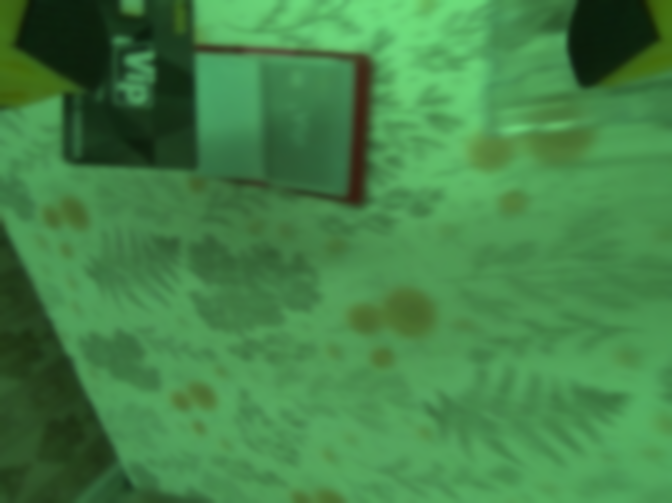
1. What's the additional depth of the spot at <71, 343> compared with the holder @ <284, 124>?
It's 26.3 centimeters deeper.
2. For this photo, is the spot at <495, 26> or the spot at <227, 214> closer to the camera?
Pretty sure it's the spot at <495, 26>.
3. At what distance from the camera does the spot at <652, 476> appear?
The camera is 34.7 centimeters from the spot at <652, 476>.
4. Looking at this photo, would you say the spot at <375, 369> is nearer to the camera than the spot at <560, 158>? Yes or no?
No
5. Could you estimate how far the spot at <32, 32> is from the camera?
The spot at <32, 32> sits about 7.3 centimeters away.
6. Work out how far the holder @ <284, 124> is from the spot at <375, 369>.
Approximately 21.9 centimeters.
